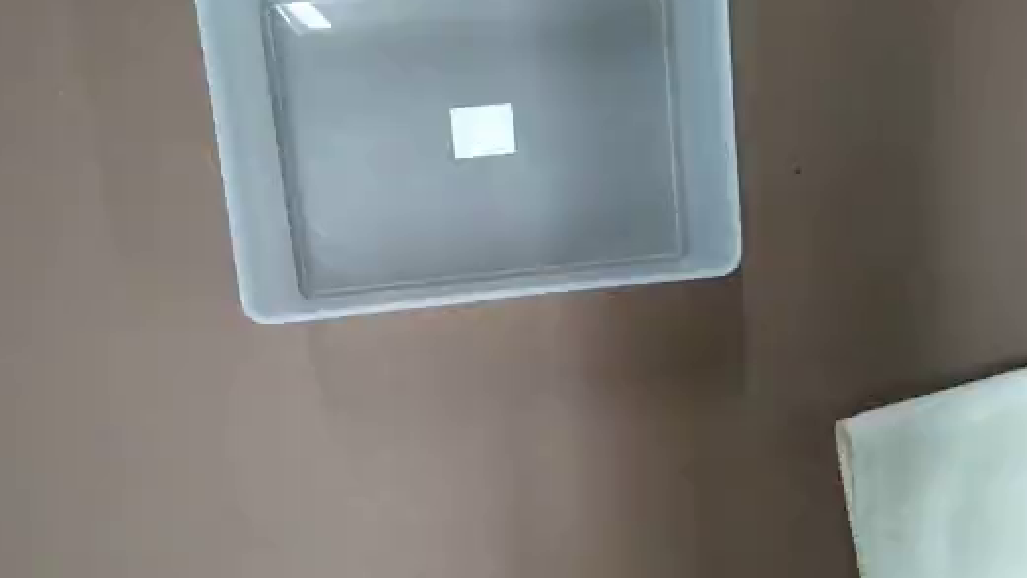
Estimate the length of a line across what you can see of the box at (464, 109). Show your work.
Physical size ≈ 32.7 cm
Edge pixels: (215, 123), (730, 95)
Size in pixels = sqrt((730 - 215)^2 + (123 - 95)^2) = 516 px
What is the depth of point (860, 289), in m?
0.59
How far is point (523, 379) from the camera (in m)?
0.60
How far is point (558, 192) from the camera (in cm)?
58.1
